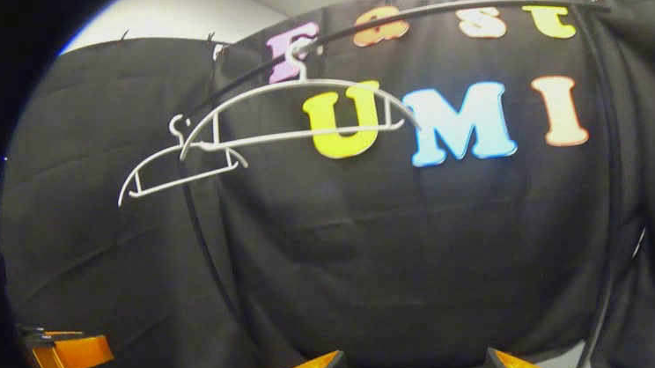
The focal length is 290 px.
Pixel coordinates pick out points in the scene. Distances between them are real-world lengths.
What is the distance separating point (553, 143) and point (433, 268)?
725 mm

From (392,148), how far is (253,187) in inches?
26.95

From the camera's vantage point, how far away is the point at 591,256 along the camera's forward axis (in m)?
0.718

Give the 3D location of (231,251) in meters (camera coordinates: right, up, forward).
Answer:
(-0.554, -0.383, 1.461)

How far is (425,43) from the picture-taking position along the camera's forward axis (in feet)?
3.126

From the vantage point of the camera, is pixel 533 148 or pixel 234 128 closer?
pixel 533 148

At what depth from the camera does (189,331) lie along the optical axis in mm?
1175

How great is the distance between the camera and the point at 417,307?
41.05 inches

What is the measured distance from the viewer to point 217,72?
56.34 inches

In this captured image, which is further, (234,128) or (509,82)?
(234,128)

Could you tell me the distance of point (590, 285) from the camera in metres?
0.716

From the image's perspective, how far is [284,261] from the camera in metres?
1.320

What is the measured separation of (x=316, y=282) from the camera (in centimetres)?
124.3

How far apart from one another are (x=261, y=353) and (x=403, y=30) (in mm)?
2126

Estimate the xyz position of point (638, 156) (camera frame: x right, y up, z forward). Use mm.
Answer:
(1014, 202, 509)

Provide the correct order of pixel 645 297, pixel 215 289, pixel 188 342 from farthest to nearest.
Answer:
pixel 215 289
pixel 188 342
pixel 645 297

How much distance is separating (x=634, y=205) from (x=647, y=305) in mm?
447

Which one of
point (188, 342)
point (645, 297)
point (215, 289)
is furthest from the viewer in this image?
point (215, 289)

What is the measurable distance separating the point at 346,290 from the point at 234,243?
2.242 feet

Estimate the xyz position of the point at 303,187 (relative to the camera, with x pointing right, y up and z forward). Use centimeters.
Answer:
(-10.6, -1.7, 121.7)

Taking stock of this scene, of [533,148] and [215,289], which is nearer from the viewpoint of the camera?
[533,148]

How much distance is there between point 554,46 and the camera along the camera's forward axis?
0.709m

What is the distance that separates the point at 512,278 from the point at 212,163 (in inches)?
63.65
